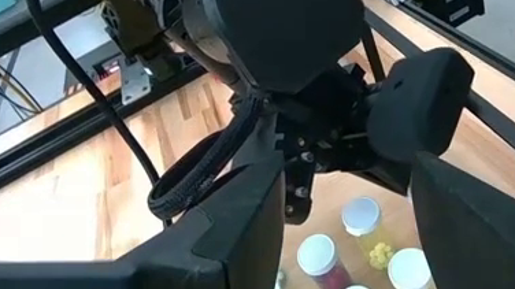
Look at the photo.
remaining stroke from the jaw tips to the small bottle at pixel (x=407, y=267) (centimetres) ... 12
gripper line to the small bottle at pixel (x=407, y=267), vertical (wrist cam) (centimetres) ... down: 13
